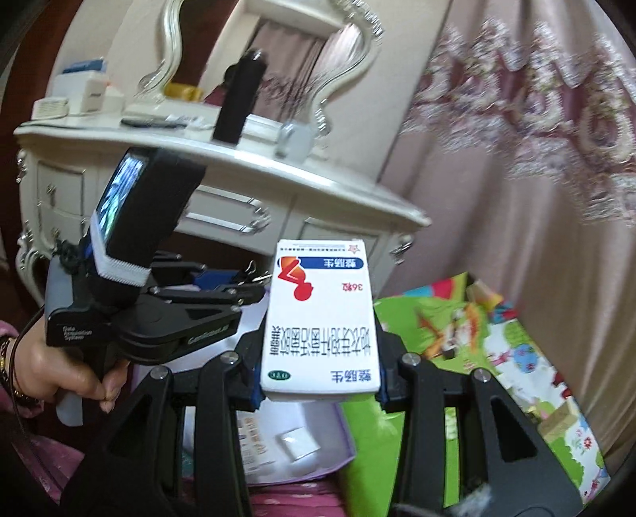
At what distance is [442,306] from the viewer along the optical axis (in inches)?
17.40

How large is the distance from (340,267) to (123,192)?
0.344 feet

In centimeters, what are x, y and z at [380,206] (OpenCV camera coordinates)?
(12.8, -9.2, 51.6)

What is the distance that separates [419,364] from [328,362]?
3.4 centimetres

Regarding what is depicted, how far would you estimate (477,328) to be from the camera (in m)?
0.50

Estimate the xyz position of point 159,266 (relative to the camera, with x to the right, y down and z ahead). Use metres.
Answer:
(-0.124, 0.014, 0.158)

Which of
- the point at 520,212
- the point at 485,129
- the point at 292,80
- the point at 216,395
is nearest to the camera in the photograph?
the point at 216,395

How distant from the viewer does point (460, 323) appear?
46.3cm

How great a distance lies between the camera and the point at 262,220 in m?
0.51

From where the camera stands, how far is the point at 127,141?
1.038 feet

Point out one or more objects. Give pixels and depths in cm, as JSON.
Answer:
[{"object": "flat printed carton", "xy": [254, 442], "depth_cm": 25.7}, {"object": "white medicine carton", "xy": [320, 318], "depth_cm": 9.5}]

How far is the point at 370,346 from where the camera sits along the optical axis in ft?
0.28

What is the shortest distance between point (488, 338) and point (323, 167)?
67.1 centimetres

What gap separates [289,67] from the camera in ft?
9.31

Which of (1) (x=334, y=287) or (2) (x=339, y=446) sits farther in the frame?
(2) (x=339, y=446)

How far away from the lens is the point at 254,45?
2502 millimetres

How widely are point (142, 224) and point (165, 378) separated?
0.205 ft
